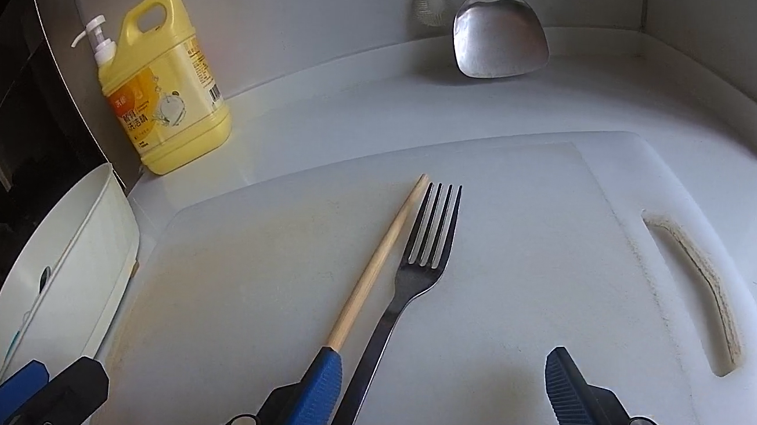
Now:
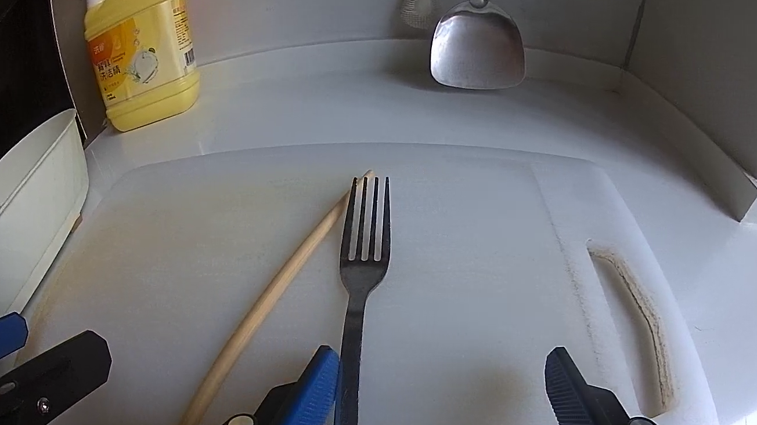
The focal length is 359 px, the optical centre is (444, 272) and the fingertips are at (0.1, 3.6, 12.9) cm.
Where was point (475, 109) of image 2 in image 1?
[508, 97]
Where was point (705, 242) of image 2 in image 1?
[750, 196]
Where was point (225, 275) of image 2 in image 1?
[296, 296]
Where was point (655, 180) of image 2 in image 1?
[693, 140]
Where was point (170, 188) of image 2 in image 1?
[225, 222]
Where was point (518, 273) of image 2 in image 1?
[581, 253]
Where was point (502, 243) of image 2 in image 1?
[562, 227]
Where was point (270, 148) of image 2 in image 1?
[318, 167]
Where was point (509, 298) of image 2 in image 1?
[576, 278]
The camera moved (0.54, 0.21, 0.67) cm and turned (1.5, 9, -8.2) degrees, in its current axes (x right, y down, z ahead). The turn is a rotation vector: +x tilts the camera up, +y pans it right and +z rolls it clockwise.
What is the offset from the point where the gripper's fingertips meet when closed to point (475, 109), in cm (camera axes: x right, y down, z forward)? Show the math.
Same point in image 1: (508, 97)
Lens distortion: too large to triangulate
Depth ≈ 29.9 cm
Right of the camera ≈ 2.8 cm
Down from the camera ≈ -14.8 cm
From the fingertips = (right, down, depth) - fingertips = (2.8, -14.8, 29.9) - (0.1, 3.6, 12.9) = (2.7, -18.4, 17.0) cm
Between the fingers? no
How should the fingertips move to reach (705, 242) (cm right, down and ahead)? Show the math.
Same point in image 1: (750, 196)
Lens distortion: too large to triangulate
Depth ≈ 21.0 cm
Right of the camera ≈ 19.0 cm
Down from the camera ≈ -2.2 cm
From the fingertips = (right, down, depth) - fingertips = (19.0, -2.2, 21.0) - (0.1, 3.6, 12.9) = (18.9, -5.8, 8.1) cm
Between the fingers? no
